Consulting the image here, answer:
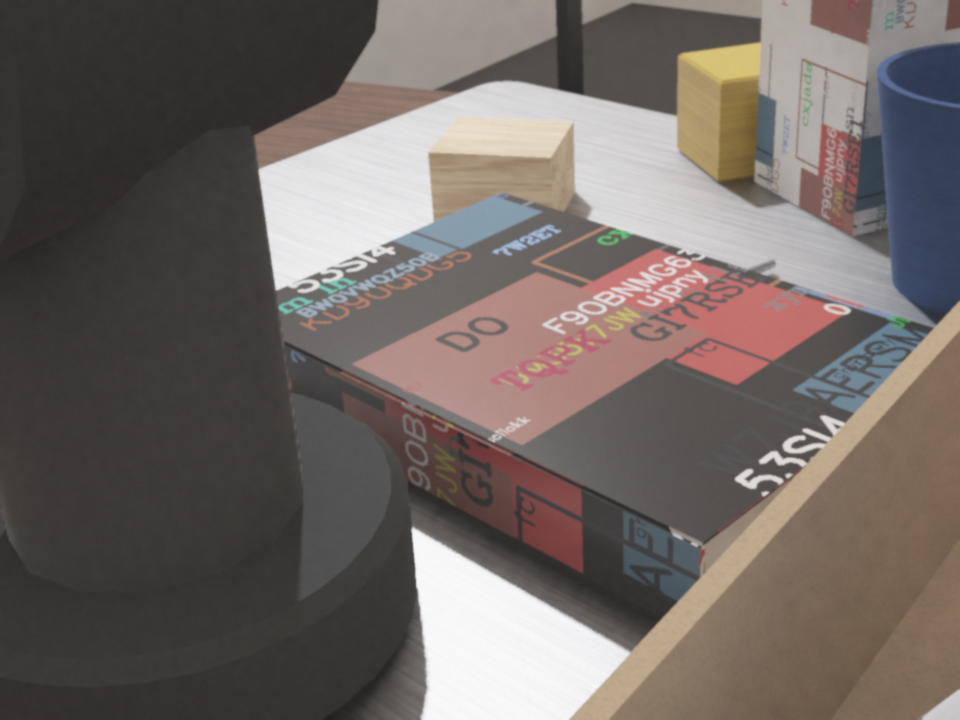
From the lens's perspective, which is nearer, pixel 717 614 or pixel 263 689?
pixel 717 614

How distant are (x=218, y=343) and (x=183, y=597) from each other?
0.058 m

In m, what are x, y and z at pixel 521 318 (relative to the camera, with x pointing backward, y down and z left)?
(-0.418, -0.013, -0.013)

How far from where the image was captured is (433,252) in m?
0.466

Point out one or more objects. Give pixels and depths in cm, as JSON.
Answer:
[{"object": "block", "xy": [502, 163], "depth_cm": 53.8}]

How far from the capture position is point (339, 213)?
0.576m

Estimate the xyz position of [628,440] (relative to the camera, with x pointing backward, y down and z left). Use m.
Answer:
(-0.353, 0.021, -0.039)

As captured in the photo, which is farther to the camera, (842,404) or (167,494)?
(842,404)

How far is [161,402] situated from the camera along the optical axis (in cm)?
27.7

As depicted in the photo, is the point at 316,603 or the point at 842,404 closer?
the point at 316,603

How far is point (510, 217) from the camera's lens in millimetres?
490

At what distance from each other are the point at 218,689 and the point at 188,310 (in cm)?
8.1

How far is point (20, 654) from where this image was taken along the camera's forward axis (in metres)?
0.280

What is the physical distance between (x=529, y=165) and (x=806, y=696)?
302 mm

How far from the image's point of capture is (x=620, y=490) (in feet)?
1.092

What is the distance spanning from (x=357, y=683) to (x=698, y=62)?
366 millimetres

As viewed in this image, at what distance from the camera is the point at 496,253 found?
0.463m

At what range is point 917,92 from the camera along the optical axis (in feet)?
1.574
